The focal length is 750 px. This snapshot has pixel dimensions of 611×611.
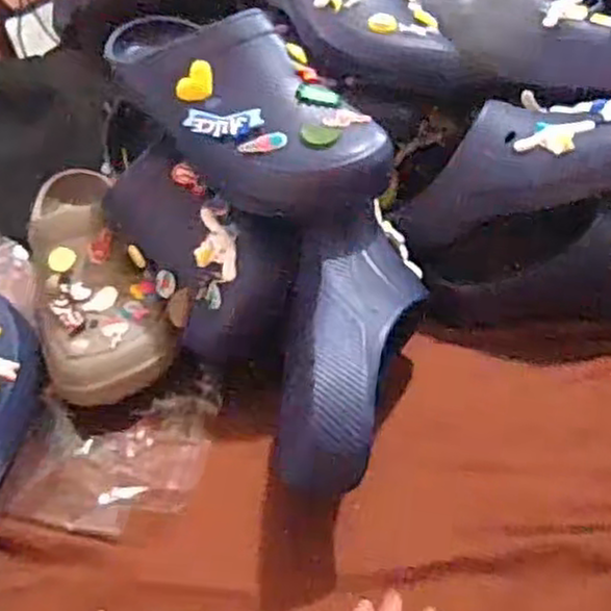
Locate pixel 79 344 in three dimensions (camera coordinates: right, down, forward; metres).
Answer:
(-0.167, 0.026, 0.603)

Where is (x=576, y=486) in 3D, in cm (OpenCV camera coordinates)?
(19.1, 12.7, 52.4)

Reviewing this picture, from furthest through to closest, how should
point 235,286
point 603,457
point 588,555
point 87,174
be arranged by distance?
point 87,174 > point 235,286 > point 603,457 > point 588,555

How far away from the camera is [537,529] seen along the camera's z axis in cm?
50.4

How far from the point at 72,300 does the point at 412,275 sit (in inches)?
10.80

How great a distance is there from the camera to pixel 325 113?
1.839 ft

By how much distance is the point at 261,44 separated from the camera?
589 mm

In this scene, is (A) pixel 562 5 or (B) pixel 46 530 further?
(A) pixel 562 5

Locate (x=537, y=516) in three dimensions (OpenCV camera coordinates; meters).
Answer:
(0.161, 0.144, 0.518)

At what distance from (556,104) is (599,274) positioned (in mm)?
156

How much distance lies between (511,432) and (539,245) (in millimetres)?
148

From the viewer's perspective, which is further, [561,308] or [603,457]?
[561,308]

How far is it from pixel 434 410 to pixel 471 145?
21.4 centimetres

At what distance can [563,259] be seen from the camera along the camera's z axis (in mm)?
583

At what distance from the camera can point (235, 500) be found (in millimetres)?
561

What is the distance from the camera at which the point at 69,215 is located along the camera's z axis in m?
0.66

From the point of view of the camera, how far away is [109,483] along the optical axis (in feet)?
1.89

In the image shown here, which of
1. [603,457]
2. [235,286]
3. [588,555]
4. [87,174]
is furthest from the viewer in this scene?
[87,174]

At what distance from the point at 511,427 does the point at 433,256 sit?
0.15 meters

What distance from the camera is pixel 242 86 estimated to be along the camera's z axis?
57.5 centimetres

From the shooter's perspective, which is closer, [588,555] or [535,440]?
[588,555]

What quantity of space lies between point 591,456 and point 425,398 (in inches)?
5.25

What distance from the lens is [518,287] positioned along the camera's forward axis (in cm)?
59.6
